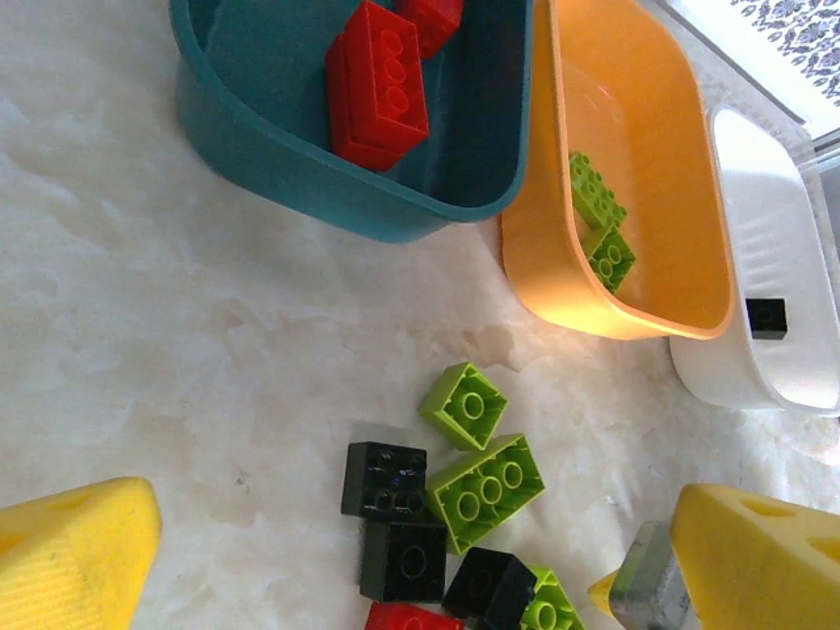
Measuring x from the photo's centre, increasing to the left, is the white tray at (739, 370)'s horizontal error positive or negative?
negative
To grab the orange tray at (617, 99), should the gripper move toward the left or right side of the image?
right
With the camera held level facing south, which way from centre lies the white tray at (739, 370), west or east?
west
